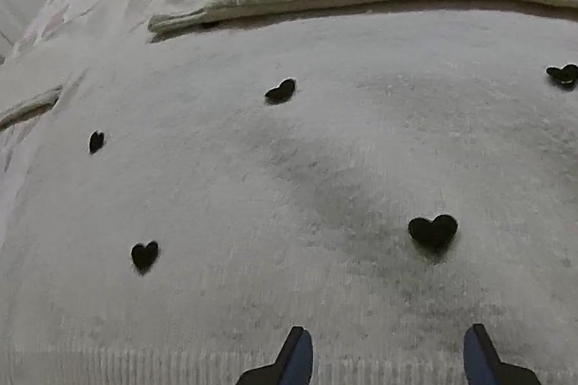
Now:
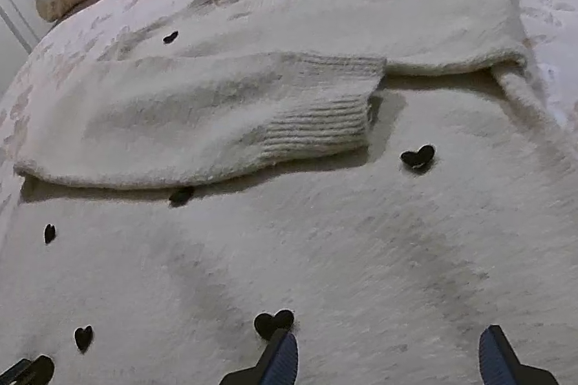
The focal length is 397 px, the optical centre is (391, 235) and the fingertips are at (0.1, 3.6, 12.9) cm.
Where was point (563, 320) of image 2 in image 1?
out of view
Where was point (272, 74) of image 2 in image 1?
out of view
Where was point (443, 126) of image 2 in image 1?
[575, 53]
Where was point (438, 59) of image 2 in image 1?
out of view
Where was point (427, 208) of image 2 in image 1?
out of view
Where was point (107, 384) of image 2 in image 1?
[180, 307]
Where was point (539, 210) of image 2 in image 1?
out of view
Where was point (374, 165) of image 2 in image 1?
[513, 76]
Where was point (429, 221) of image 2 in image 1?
out of view
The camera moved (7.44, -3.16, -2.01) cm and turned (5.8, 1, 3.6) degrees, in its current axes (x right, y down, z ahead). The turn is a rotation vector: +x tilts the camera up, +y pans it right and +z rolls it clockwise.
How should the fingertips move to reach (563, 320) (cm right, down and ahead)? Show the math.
Same point in image 1: out of view, so can't triangulate
Depth ≈ 17.8 cm
Right of the camera ≈ 8.4 cm
Down from the camera ≈ 4.2 cm
From the fingertips = (right, down, depth) − fingertips = (8.4, 4.2, 17.8) − (0.1, 3.6, 12.9) = (8.3, 0.6, 4.9) cm
Would the fingertips close on that exact spot? no
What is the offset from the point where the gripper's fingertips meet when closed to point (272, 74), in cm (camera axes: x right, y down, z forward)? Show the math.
Same point in image 1: out of view, so can't triangulate
Depth ≈ 27.0 cm
Right of the camera ≈ -8.9 cm
Down from the camera ≈ -12.0 cm
From the fingertips = (right, down, depth) − fingertips = (-8.9, -12.0, 27.0) − (0.1, 3.6, 12.9) = (-9.0, -15.6, 14.1) cm
Would the fingertips close on that exact spot? no
